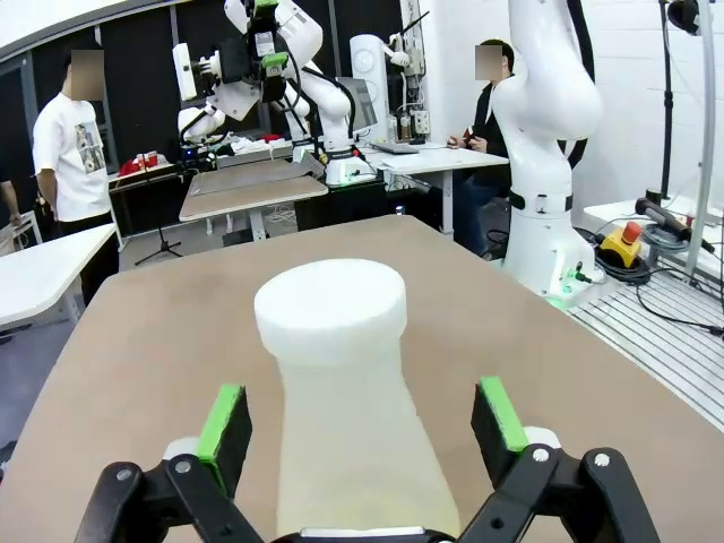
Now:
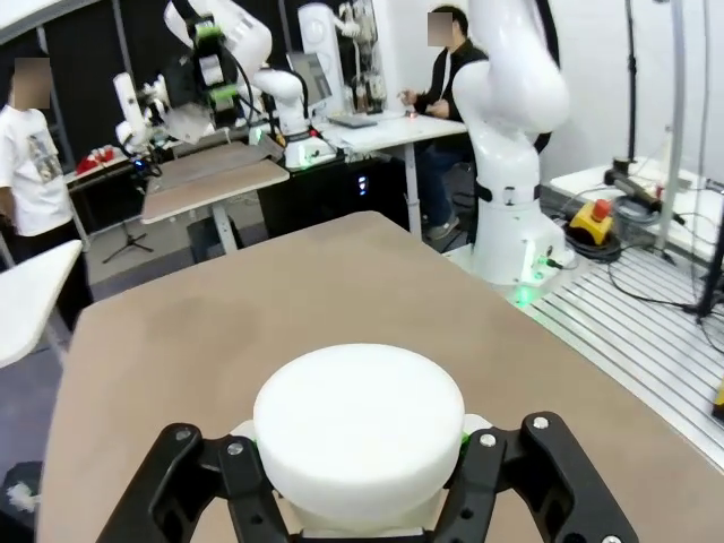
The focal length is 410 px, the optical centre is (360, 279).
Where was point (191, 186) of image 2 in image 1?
[231, 192]
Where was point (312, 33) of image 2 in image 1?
[362, 62]
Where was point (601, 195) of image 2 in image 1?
[632, 221]
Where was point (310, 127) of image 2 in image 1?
[353, 146]
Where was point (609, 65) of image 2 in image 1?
[649, 108]
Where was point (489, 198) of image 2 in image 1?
[521, 206]
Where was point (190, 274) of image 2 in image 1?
[217, 254]
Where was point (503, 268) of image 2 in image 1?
[532, 278]
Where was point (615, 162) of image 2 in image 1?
[648, 192]
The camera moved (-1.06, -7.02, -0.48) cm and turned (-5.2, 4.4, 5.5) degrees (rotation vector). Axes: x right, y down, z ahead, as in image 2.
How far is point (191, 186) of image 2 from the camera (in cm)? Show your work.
Match in image 1: (231, 192)
Lens distortion: too large to triangulate
Depth by eye ≈ 169.2 cm
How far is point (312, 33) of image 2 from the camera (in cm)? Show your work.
Match in image 1: (362, 62)
Lens distortion: too large to triangulate
Depth by eye ≈ 360.9 cm
